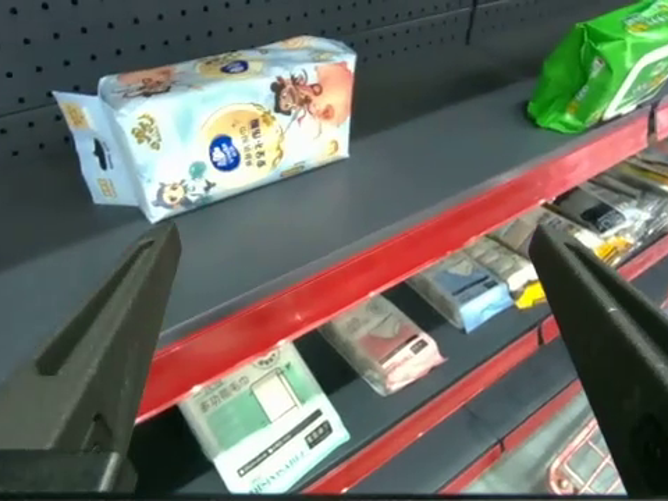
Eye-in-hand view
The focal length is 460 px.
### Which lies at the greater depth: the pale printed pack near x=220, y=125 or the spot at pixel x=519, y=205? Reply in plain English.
the spot at pixel x=519, y=205

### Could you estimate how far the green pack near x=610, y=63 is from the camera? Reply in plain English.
About 0.462 meters.

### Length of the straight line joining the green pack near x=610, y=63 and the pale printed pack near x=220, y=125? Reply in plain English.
That's roughly 0.385 meters.

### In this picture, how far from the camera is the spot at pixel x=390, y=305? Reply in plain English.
Roughly 0.835 meters.

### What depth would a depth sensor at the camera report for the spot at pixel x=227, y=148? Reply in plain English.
Looks like 0.395 meters.

